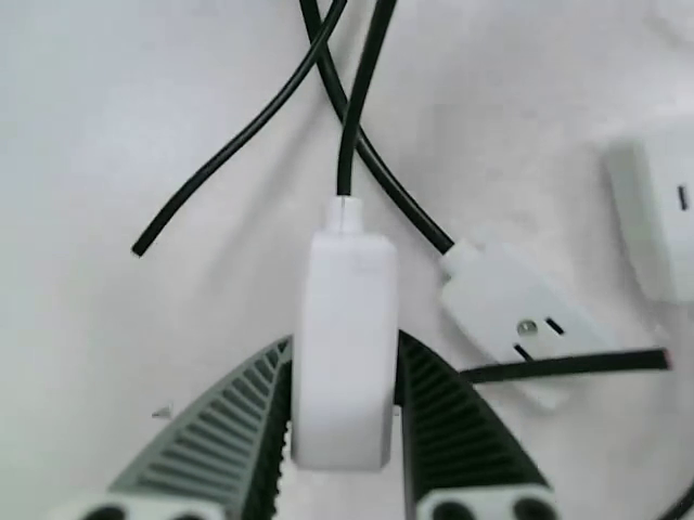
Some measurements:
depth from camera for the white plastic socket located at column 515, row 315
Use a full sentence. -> The white plastic socket located at column 515, row 315 is at a depth of 0.12 meters.
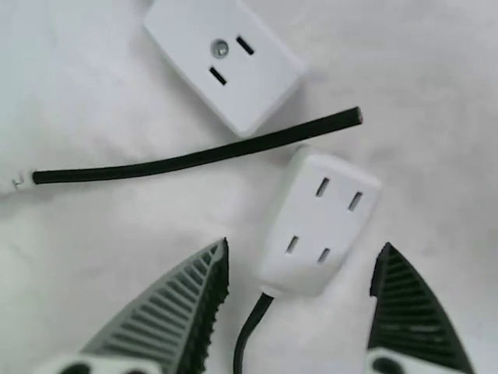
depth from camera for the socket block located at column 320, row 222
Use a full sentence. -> The socket block located at column 320, row 222 is at a depth of 0.13 meters.
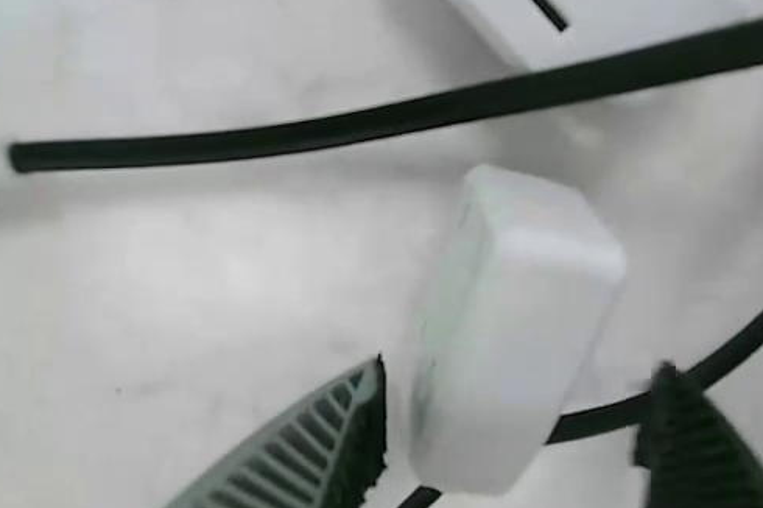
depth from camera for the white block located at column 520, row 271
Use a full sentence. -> The white block located at column 520, row 271 is at a depth of 0.09 meters.
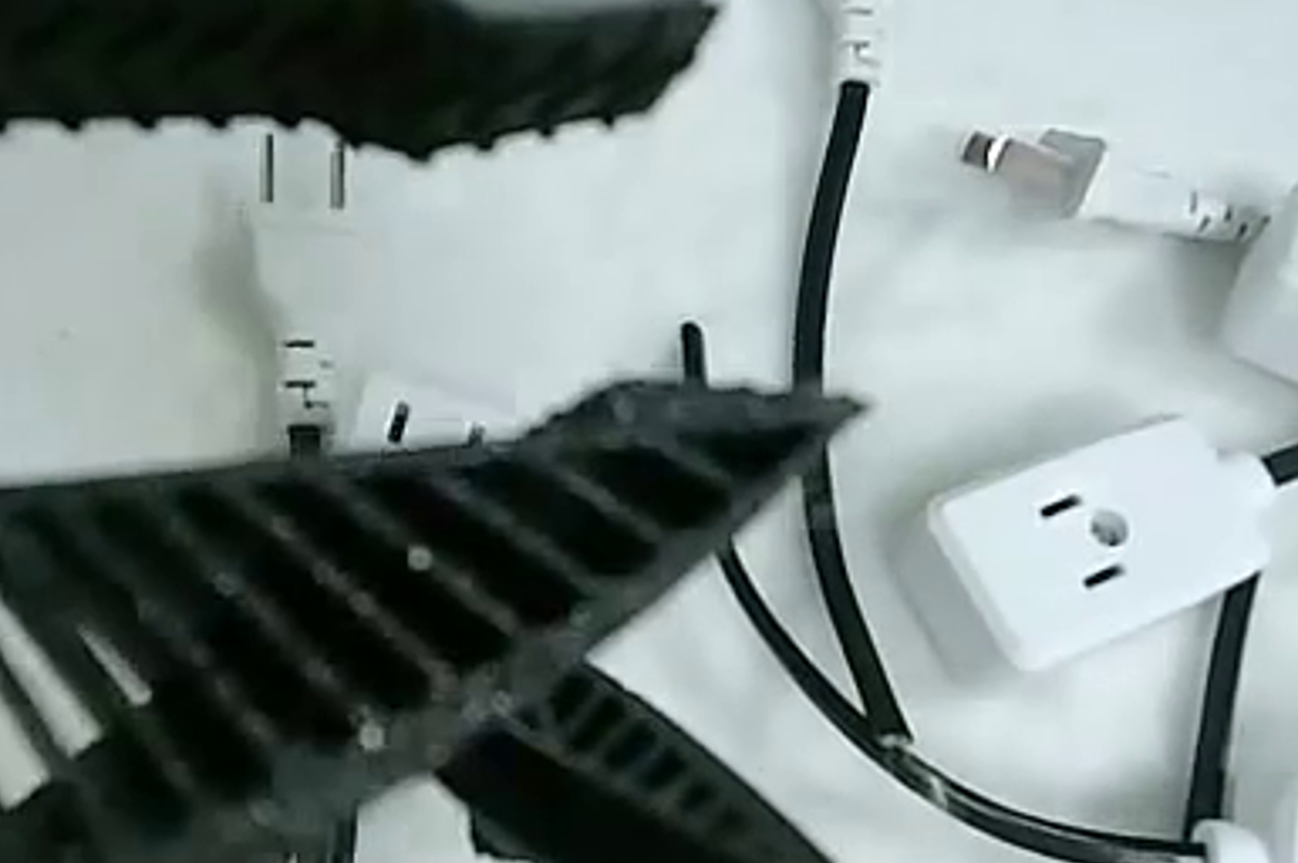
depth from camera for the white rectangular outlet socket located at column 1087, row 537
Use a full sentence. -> The white rectangular outlet socket located at column 1087, row 537 is at a depth of 0.23 meters.
